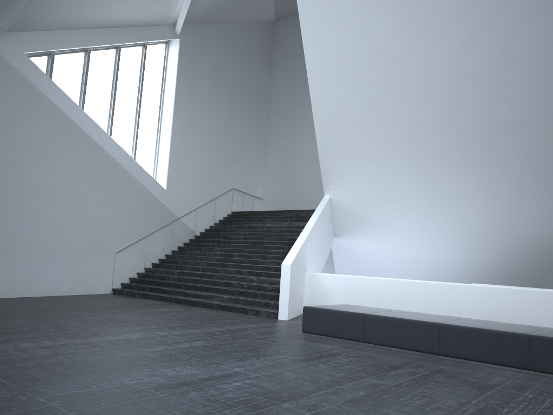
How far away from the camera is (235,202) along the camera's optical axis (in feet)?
74.5

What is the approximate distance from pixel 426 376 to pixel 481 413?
146 cm

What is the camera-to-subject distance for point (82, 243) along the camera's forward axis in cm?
1393

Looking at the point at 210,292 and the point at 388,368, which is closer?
the point at 388,368

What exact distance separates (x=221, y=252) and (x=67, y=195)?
5.61 meters

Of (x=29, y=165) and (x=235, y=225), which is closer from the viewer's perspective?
(x=29, y=165)

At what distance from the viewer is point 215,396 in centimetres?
436

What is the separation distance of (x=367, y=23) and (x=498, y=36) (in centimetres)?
289

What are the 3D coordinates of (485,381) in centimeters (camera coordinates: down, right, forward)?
(208, 250, 573)

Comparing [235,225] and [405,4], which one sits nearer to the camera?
[405,4]

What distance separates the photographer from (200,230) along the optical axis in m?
19.9

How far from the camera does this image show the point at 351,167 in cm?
1485

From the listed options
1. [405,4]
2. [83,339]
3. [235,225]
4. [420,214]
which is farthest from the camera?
[235,225]

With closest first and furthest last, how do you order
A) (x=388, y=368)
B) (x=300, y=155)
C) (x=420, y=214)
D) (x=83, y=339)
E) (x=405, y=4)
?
(x=388, y=368) → (x=83, y=339) → (x=405, y=4) → (x=420, y=214) → (x=300, y=155)

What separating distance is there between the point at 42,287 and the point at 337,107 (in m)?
9.32

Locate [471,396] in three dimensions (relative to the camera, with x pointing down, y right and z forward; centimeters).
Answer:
(196, 203, 498)

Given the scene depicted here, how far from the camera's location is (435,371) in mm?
6149

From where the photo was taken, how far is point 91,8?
13.0m

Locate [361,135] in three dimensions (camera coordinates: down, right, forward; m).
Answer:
(-2.03, 2.42, 13.60)

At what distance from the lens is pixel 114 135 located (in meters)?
16.0

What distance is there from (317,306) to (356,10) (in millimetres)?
6810

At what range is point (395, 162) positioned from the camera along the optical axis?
533 inches

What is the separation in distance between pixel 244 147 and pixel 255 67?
4399 millimetres
